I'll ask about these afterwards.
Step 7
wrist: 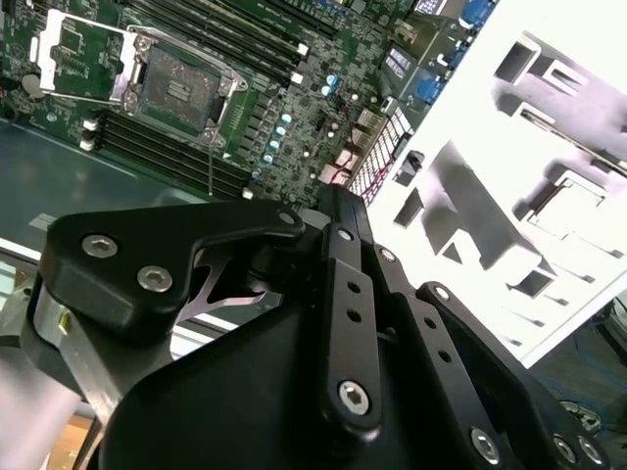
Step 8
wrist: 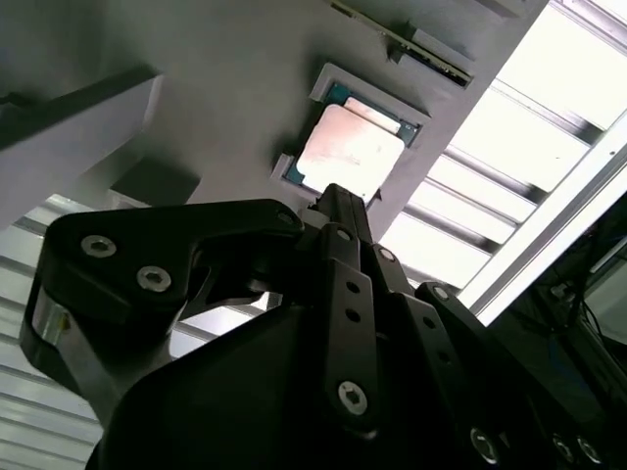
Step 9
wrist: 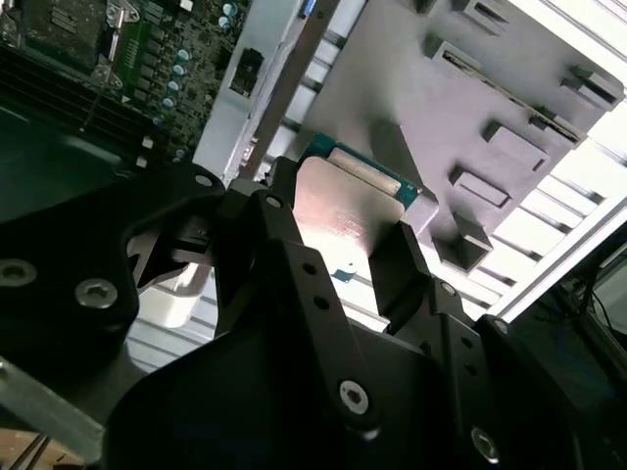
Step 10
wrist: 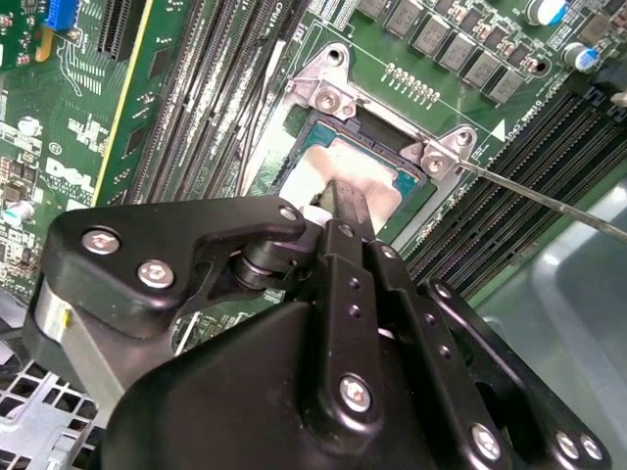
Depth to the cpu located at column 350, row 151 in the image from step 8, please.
18.7 cm.
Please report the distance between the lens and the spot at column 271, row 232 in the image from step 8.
10.4 cm.
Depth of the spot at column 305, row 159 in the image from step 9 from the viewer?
13.7 cm.
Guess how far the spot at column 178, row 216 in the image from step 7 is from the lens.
9.2 cm.
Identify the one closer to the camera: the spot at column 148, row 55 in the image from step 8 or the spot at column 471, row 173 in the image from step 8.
The spot at column 148, row 55 in the image from step 8.
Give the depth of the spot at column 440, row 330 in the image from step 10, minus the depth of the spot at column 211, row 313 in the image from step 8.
-18.6 cm.
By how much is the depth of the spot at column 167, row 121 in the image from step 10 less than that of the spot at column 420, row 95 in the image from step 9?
18.0 cm.
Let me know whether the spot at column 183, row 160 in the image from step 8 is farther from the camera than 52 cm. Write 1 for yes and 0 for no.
0
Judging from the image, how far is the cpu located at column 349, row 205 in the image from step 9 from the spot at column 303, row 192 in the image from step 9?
1.9 cm.
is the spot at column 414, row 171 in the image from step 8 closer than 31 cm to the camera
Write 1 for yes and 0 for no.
1
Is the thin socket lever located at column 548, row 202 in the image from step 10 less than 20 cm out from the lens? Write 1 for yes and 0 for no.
1
